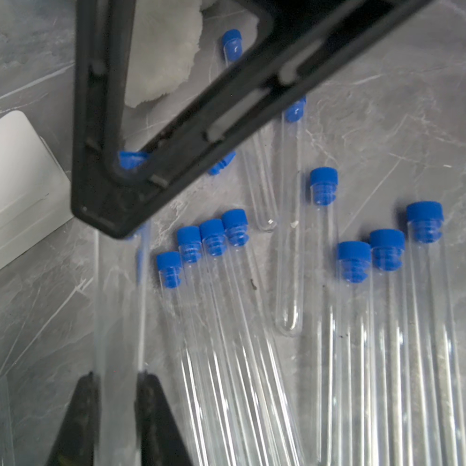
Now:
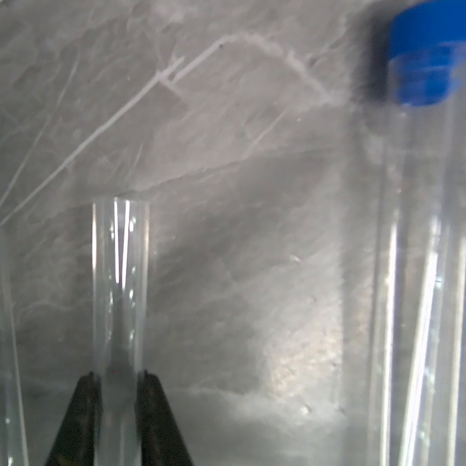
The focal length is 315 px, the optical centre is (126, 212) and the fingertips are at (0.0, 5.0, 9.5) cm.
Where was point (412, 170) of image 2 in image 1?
[181, 313]
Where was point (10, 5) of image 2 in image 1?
[9, 266]
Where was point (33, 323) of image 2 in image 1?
[23, 431]
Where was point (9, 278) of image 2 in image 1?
[9, 405]
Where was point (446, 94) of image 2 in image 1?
[178, 283]
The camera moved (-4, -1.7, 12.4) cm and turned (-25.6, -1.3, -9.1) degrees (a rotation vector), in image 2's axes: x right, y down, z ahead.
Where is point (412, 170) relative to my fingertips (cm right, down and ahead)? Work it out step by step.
Same point in image 1: (181, 313)
Lens distortion: small
With the camera's turn undone = (181, 313) rotated by (25.6, 1.3, 9.1) degrees = (181, 177)
Parallax in x = 181 - 412 = -231 px
Pixels from centre = 181 - 126 = 55 px
Depth = (focal length × move right - pixels from centre × move ahead) / parallax = (315 × (-4) - 55 × 12.4) / (-231) = (-1260 - 682) / (-231) = -1942 / (-231) = 8.4 cm
Right of the camera = (x - centre x) × depth / focal length = (412 - 126) × 8.4 / 315 = 7.6 cm
Down from the camera = (y - centre y) × depth / focal length = (170 - 212) × 8.4 / 315 = -1.1 cm
From the fingertips = (right, down, depth) - fingertips = (7.6, -1.1, 8.4) - (0.0, 5.0, 9.5) = (7.6, -6.1, -1.1) cm
Between the fingers? no
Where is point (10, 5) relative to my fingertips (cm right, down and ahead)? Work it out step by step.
Same point in image 1: (9, 266)
Lens distortion: small, but non-square pixels can throw off triangulation
Depth ≈ 10.8 cm
Right of the camera ≈ -4.0 cm
Down from the camera ≈ -6.7 cm
From the fingertips = (right, down, depth) - fingertips = (-4.0, -6.7, 10.8) - (0.0, 5.0, 9.5) = (-4.0, -11.7, 1.3) cm
Between the fingers? no
